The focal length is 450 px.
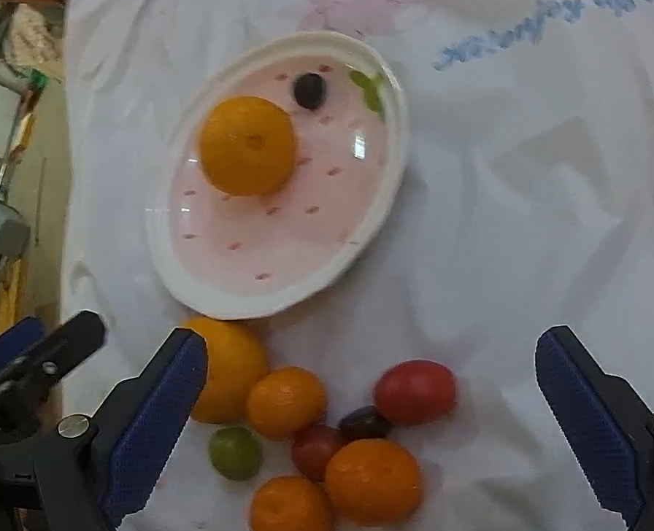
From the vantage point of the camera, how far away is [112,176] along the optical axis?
0.355 metres

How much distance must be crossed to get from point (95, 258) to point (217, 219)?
11.8 cm

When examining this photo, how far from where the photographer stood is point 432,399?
0.192 metres

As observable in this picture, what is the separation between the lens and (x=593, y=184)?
0.598 ft

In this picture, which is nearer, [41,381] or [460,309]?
[41,381]

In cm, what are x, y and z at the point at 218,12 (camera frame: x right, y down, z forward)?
(-10.6, -22.8, 35.9)

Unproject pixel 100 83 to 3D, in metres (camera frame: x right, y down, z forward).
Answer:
(-0.238, -0.177, 0.393)

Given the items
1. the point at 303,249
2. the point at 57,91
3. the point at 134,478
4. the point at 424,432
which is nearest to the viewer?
the point at 134,478

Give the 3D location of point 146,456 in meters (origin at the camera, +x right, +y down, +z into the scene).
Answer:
(-0.038, 0.040, 0.082)

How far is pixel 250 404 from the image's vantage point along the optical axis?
0.741 ft

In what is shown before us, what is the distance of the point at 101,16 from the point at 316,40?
1.088 feet

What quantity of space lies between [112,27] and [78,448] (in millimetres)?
508

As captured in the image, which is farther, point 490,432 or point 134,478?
point 490,432

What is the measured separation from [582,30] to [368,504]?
263mm

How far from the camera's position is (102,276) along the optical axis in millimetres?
326

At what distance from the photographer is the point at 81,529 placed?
0.052 metres

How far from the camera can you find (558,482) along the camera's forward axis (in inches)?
5.92

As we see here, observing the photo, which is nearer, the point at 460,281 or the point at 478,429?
the point at 478,429

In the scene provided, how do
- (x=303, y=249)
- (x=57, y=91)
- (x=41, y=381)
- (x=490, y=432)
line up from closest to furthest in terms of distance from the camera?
(x=41, y=381)
(x=490, y=432)
(x=303, y=249)
(x=57, y=91)

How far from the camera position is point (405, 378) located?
0.652 feet

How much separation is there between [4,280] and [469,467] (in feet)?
5.258

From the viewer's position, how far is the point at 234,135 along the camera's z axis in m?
0.252

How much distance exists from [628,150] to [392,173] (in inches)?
4.81
